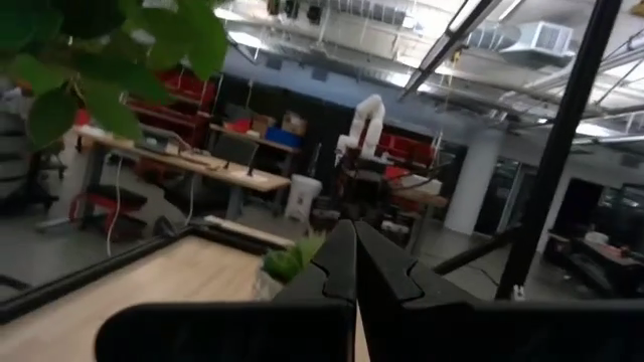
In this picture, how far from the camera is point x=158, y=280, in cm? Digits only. 54.7
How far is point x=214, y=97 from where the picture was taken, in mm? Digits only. 5830
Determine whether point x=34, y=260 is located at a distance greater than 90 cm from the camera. Yes
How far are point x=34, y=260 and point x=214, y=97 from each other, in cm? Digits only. 421.3
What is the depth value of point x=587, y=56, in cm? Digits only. 66.3
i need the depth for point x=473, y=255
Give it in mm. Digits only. 737
